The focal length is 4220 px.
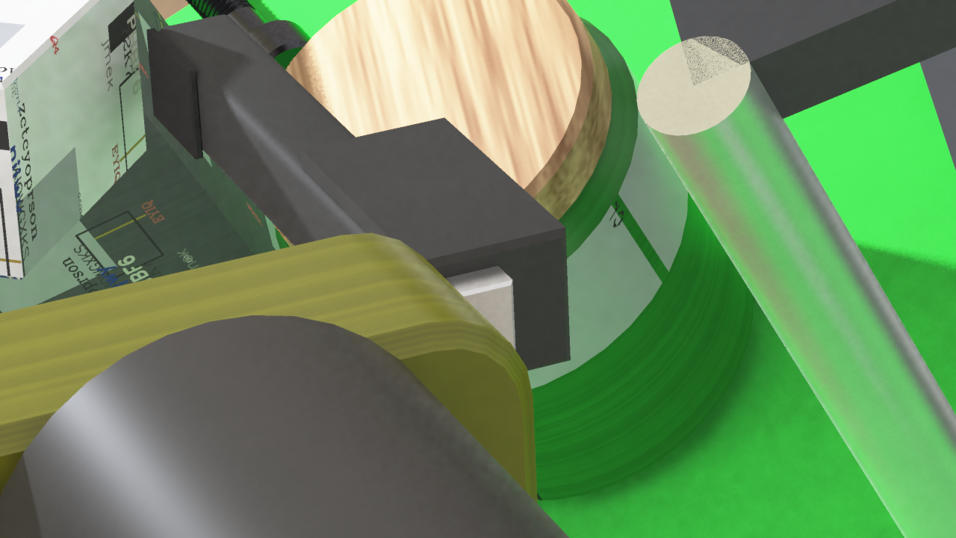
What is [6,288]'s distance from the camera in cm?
98.9

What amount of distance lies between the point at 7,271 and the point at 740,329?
0.352 meters

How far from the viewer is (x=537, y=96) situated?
915 mm

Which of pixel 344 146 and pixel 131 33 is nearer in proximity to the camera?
pixel 344 146

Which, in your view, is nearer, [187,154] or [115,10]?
[115,10]

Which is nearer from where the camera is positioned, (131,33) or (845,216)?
(131,33)

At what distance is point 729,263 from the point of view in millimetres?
971

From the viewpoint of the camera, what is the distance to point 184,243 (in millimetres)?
992

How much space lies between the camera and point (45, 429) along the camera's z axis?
0.519m

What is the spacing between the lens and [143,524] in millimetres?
493

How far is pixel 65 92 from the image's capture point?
0.654 m

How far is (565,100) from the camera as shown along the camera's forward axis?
2.988 feet

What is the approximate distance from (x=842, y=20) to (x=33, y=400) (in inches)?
5.71

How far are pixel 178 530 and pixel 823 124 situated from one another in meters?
0.541

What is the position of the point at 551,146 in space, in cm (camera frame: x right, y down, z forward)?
(1.6, -2.6, 90.5)

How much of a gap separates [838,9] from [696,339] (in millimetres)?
349

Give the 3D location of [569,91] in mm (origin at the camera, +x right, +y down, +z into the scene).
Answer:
(20, -38, 912)

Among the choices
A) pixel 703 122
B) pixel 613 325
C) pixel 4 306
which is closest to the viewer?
pixel 703 122

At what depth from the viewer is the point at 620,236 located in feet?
3.024

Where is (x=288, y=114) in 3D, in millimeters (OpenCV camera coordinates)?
(-29, -23, 640)

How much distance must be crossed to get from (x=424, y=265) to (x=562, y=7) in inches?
14.46

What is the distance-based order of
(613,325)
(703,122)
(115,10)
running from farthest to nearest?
(613,325) → (115,10) → (703,122)

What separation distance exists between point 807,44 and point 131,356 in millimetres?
136
